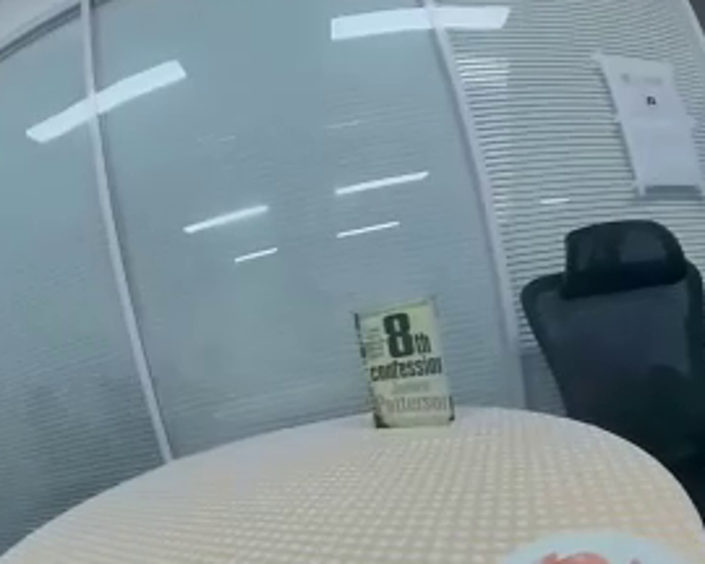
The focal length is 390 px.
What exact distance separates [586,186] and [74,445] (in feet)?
6.00

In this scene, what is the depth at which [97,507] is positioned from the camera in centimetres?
58.4

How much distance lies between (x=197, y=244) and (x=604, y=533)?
3.786 ft

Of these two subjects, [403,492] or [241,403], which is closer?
[403,492]

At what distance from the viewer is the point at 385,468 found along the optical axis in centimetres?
55.4

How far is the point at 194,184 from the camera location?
1.17m

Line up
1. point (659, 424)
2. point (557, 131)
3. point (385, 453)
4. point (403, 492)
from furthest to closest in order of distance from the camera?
point (557, 131), point (659, 424), point (385, 453), point (403, 492)

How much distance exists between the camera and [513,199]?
3.850 feet

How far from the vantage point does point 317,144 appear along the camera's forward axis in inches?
46.56

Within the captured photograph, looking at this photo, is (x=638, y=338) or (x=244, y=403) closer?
(x=638, y=338)

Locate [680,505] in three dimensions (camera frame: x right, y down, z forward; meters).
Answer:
(0.327, 0.186, 0.284)

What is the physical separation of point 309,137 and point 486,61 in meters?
0.60

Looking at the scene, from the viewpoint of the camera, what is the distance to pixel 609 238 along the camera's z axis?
3.133 feet

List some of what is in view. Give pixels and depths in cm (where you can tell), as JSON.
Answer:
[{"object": "black chair", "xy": [633, 338], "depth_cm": 91.0}, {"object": "small sign", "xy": [400, 369], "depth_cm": 78.2}, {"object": "glass wall", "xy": [244, 218]}]

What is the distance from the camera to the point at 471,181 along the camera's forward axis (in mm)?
1178

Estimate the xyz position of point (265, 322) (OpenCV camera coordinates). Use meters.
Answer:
(-0.248, 0.109, 1.118)

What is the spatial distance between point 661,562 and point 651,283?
0.92 metres

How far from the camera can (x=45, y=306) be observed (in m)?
1.11
